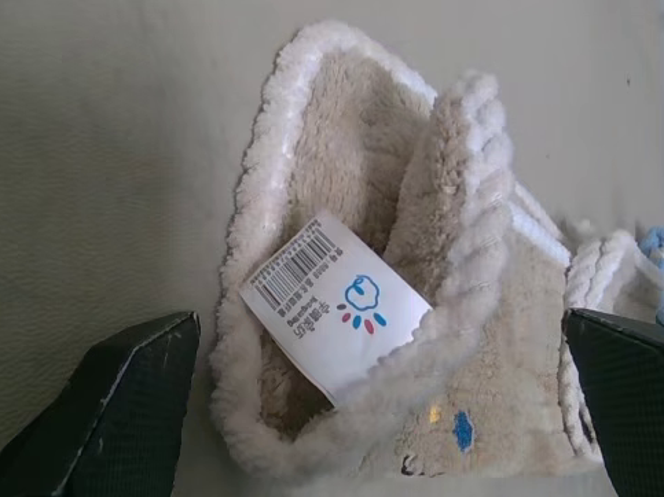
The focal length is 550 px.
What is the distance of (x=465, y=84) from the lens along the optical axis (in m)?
0.108

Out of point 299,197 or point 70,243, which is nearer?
point 70,243

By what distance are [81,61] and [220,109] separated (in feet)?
0.093

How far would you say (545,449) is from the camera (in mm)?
210

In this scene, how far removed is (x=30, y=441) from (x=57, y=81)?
0.185 ft

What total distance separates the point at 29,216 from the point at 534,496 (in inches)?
8.65

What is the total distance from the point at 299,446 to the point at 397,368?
23mm

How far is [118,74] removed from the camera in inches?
3.72

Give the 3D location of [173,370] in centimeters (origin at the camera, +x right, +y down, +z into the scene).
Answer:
(-2.5, 2.0, 8.6)

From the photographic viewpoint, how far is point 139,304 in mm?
93

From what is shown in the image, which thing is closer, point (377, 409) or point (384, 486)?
point (377, 409)

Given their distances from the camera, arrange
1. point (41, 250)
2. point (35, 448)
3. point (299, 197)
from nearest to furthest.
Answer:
point (35, 448) → point (41, 250) → point (299, 197)

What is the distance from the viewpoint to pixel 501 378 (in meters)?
0.183

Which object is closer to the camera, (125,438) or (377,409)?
(125,438)

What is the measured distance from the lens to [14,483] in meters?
0.055

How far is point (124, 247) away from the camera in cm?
9.1

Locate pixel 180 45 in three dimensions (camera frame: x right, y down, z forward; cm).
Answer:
(-2.9, -3.9, 10.5)

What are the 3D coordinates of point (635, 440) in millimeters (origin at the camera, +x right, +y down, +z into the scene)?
(45, 29, 79)

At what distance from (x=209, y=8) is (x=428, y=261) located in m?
0.067

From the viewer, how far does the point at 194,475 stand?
89 mm

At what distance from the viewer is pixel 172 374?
85 millimetres

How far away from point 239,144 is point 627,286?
0.789 ft

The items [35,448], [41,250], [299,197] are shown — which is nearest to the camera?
[35,448]
